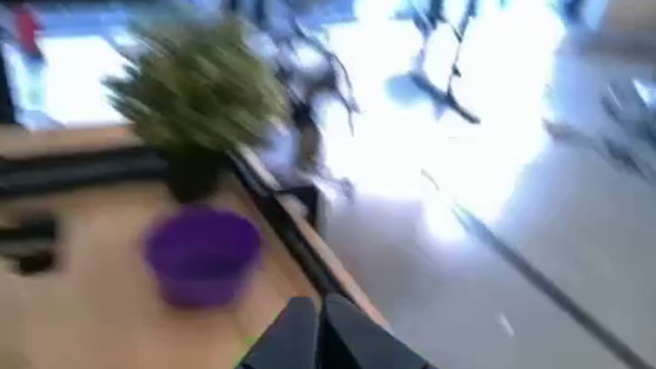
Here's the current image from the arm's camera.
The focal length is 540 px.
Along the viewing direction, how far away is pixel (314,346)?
About 3.1 inches.

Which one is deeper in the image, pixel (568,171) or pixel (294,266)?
Pixel (568,171).

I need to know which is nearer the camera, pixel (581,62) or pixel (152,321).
Pixel (152,321).

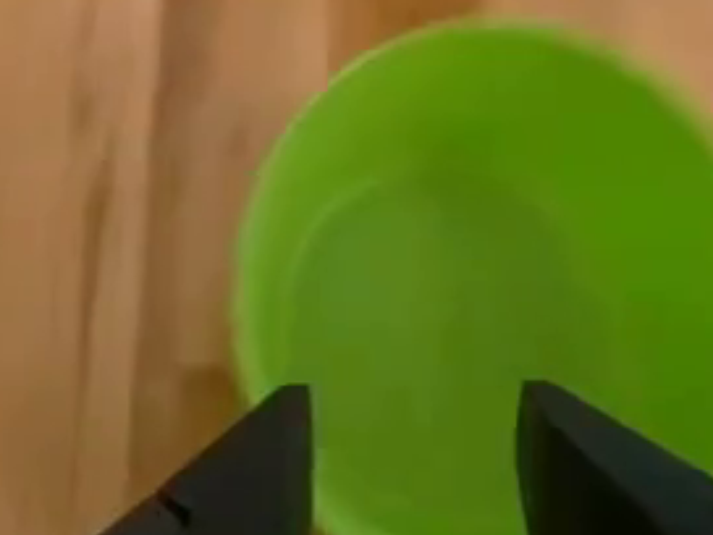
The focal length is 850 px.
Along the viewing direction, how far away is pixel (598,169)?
About 8.1 inches.

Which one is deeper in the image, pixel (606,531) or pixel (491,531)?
Pixel (491,531).

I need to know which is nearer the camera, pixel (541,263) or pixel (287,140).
Pixel (287,140).

